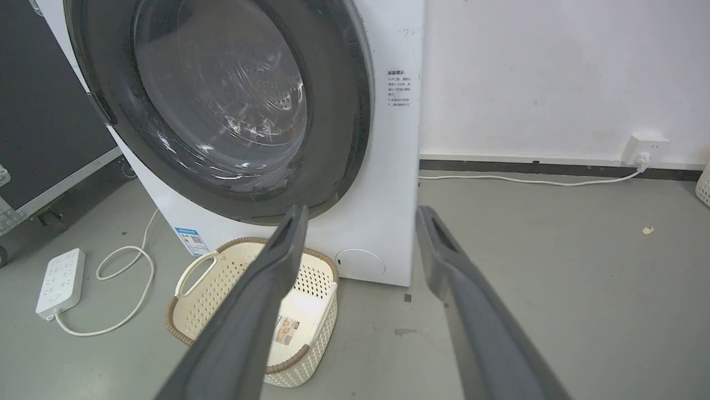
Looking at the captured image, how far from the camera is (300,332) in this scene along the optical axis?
59.3 cm

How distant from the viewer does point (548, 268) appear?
0.661 metres

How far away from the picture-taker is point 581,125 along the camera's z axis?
81.8 cm

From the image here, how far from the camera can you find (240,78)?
443 mm

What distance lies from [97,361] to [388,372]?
649mm

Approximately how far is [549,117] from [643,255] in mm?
448

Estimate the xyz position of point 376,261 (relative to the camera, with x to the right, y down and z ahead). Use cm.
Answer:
(5.1, 13.7, 59.0)

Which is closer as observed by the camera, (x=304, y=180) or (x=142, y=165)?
(x=304, y=180)

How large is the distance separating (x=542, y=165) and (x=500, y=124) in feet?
0.693

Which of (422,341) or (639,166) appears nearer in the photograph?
(422,341)

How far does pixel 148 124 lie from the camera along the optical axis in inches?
18.84

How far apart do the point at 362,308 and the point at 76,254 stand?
0.933 metres

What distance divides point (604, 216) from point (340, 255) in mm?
776

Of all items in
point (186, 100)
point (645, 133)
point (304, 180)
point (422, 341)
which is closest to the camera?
point (304, 180)

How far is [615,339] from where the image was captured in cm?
51.5

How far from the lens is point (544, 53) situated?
0.727 meters

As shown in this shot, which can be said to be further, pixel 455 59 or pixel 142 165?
pixel 455 59

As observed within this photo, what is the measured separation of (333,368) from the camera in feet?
1.767

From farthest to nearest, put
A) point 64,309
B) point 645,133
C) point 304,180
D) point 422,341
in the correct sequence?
point 645,133 > point 64,309 > point 422,341 > point 304,180

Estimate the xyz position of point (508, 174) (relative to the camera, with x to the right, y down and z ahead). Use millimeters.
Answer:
(548, -82, 954)

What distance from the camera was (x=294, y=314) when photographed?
0.629 meters

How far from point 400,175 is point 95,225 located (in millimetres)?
1209

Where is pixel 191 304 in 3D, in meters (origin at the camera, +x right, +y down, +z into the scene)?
(-0.327, 0.216, 0.545)
